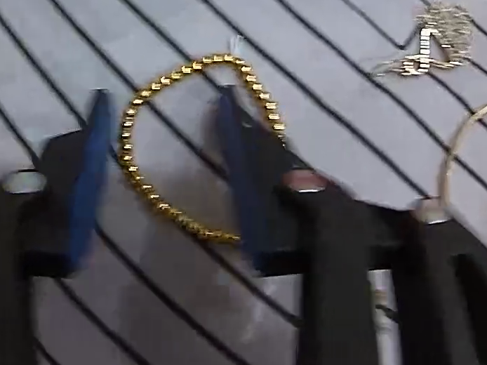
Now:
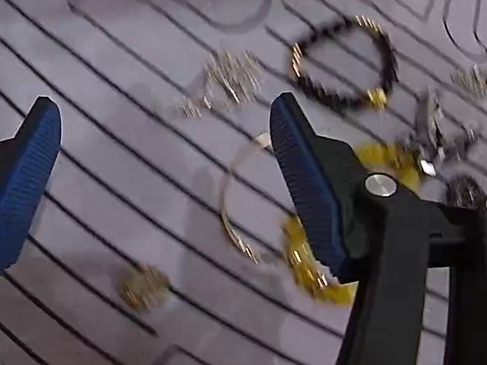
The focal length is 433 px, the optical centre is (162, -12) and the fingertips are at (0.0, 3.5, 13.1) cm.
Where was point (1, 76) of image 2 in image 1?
[163, 12]
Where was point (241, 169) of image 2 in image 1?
[460, 148]
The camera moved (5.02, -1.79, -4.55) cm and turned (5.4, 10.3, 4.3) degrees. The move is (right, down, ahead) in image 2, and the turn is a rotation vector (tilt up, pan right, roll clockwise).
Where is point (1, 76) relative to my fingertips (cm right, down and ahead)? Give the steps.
Same point in image 1: (163, 12)
Lens distortion: too large to triangulate
Depth by eye ≈ 18.6 cm
Right of the camera ≈ -7.4 cm
Down from the camera ≈ 4.0 cm
Offset = (right, down, depth) - fingertips = (-7.4, 4.0, 18.6) - (0.0, 3.5, 13.1) = (-7.4, 0.5, 5.5) cm
Between the fingers? no
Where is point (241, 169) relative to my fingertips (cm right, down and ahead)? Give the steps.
Same point in image 1: (460, 148)
Lens distortion: too large to triangulate
Depth by eye ≈ 16.9 cm
Right of the camera ≈ 3.4 cm
Down from the camera ≈ 7.6 cm
Offset = (right, down, depth) - fingertips = (3.4, 7.6, 16.9) - (0.0, 3.5, 13.1) = (3.4, 4.1, 3.8) cm
Between the fingers? no
